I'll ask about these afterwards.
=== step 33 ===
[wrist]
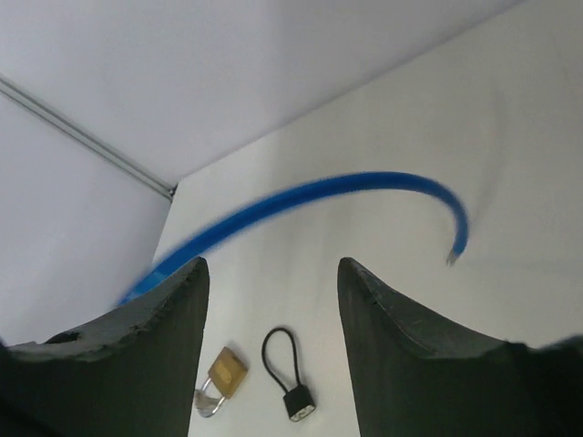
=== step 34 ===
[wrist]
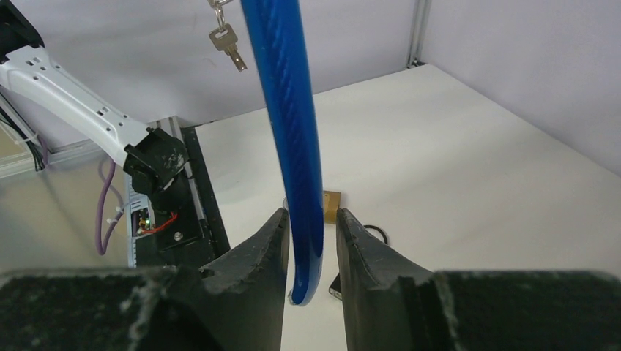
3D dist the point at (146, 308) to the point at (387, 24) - 98.0 cm.
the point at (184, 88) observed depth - 76.2 cm.
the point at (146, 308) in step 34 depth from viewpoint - 3.3 cm.
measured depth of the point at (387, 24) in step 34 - 87.9 cm.
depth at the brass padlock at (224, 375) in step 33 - 58.9 cm.
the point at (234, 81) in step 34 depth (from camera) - 80.6 cm.
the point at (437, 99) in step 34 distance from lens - 79.1 cm.
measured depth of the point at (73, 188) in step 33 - 93.1 cm.
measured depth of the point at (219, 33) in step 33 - 70.8 cm.
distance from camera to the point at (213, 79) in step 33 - 79.7 cm.
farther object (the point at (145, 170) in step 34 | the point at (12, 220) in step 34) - The point at (12, 220) in step 34.
